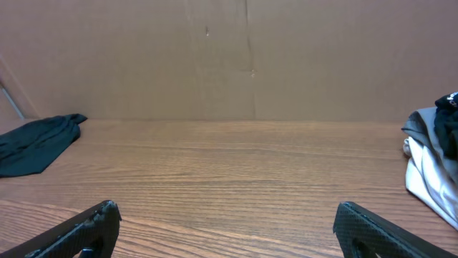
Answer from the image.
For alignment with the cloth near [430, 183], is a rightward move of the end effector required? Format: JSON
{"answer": true}

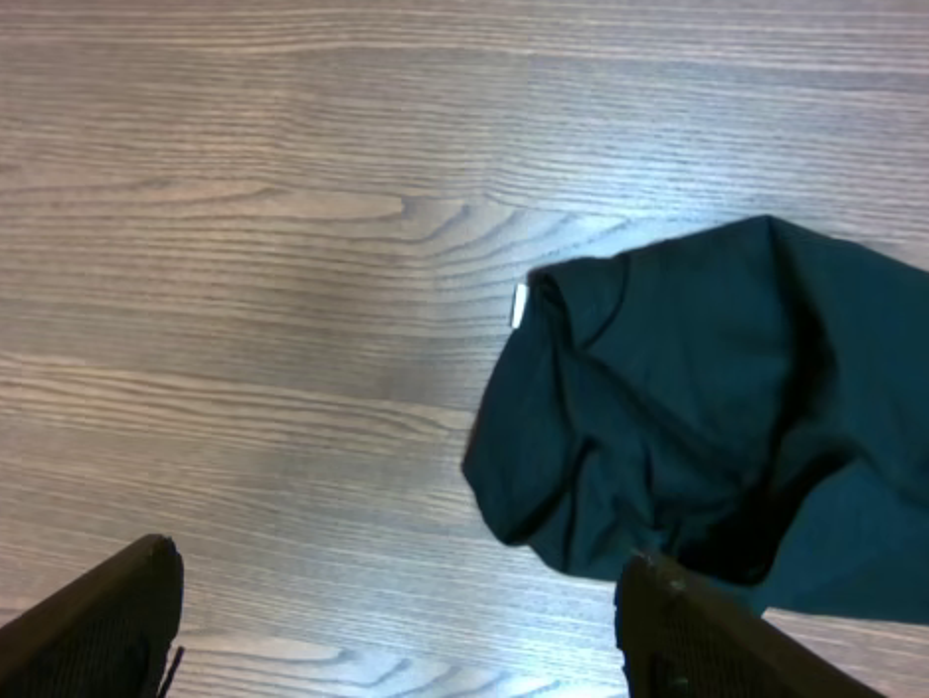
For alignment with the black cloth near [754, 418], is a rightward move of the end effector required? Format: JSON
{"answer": true}

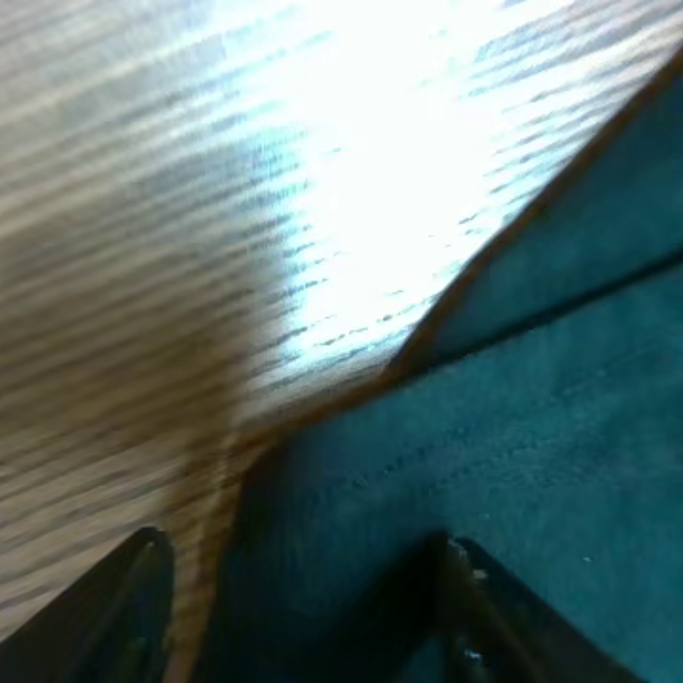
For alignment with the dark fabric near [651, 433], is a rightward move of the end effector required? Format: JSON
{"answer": true}

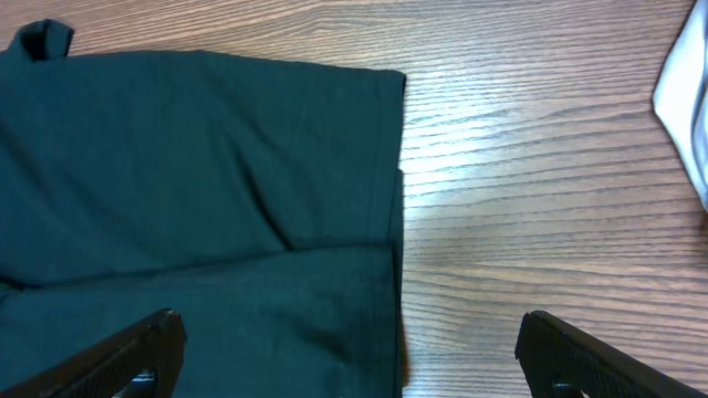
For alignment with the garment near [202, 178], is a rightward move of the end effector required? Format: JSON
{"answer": false}

